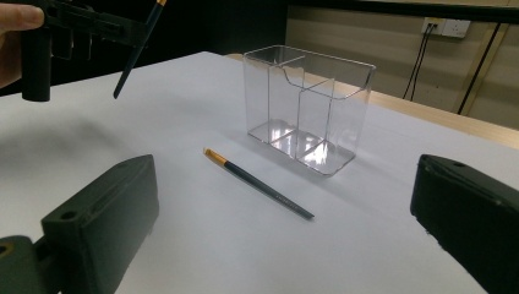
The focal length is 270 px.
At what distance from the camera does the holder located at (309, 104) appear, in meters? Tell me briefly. From the viewpoint of this photo, the holder located at (309, 104) is 0.246 meters away.
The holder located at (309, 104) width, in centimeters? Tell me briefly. The width across the holder located at (309, 104) works out to 13.2 centimeters.
